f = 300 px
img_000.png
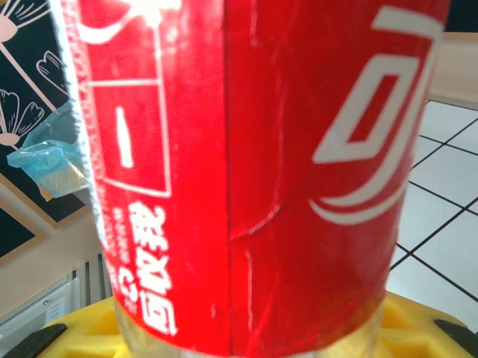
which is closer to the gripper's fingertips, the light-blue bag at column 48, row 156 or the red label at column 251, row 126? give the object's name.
the red label
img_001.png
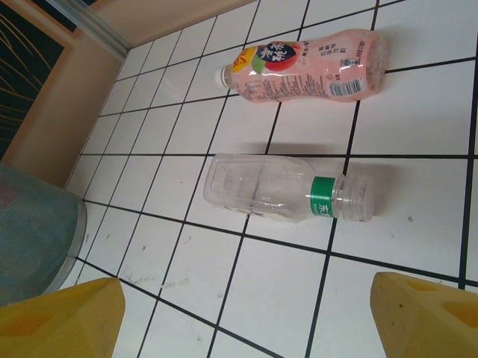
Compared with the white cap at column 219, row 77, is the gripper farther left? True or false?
false
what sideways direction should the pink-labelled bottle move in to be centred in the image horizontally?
left
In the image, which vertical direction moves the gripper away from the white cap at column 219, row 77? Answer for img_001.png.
down
